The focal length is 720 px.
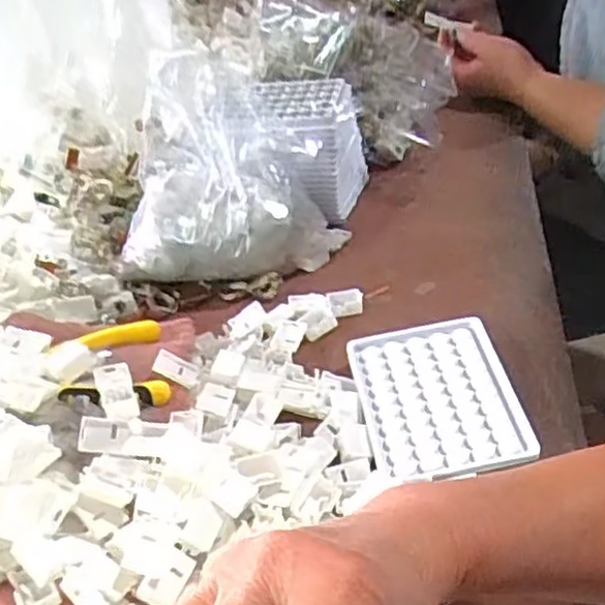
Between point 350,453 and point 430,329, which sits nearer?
point 350,453

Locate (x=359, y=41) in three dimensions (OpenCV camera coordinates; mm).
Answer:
(58, -237, 715)

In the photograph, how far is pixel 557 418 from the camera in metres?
0.433

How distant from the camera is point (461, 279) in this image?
58.0 centimetres

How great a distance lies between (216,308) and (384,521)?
0.362m

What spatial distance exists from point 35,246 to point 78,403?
0.247 meters

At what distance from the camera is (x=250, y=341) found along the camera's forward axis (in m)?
0.539

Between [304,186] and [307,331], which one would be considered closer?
[307,331]

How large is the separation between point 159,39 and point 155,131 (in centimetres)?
19.3

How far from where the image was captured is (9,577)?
36.9 cm

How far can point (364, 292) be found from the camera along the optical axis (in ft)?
1.883

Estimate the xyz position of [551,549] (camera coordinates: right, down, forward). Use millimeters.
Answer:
(106, 105, 285)

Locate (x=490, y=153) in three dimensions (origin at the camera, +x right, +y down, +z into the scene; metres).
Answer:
(0.196, -0.150, 0.751)

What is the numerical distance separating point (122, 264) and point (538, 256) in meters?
0.338

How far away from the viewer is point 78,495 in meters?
0.378

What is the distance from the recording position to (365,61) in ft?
2.416

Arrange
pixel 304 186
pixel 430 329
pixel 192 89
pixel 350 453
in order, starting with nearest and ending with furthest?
pixel 350 453 → pixel 430 329 → pixel 192 89 → pixel 304 186

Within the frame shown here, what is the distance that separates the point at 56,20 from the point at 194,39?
241mm

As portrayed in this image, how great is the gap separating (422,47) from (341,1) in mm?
305

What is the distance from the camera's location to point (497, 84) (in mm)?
803

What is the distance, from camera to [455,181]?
704 millimetres

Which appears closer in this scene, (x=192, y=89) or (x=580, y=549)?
(x=580, y=549)

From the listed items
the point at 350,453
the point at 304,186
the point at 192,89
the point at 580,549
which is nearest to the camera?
the point at 580,549
